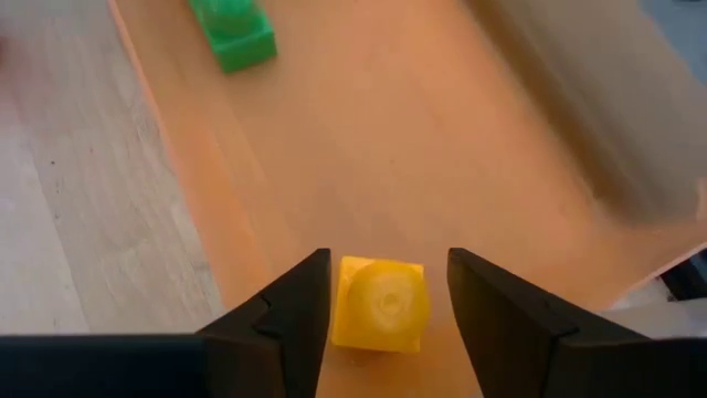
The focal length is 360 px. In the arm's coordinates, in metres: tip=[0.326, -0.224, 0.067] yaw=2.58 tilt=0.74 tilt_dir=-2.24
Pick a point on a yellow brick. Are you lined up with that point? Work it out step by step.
Yellow brick: pixel (380, 304)
Spot straight below the gripper: (386, 265)
Offset right in the picture ≈ -0.003 m
Offset up in the picture ≈ -0.012 m
Picture right, in the arm's axes = (cos(yaw), sin(yaw)) = (cos(2.58), sin(2.58)) = (-0.846, 0.533)
Picture up, in the arm's axes = (-sin(yaw), cos(yaw)) = (-0.533, -0.846)
Move = offset right * picture right + offset up * picture up = -0.003 * (-0.846, 0.533) + (-0.012) * (-0.533, -0.846) = (0.009, 0.009) m
Target = tip + move = (0.326, -0.224) + (0.009, 0.009) = (0.335, -0.215) m
Length of the move = sqrt(0.009^2 + 0.009^2) = 0.013 m
Lined up (within 0.02 m)? 0.013 < 0.02, so yes
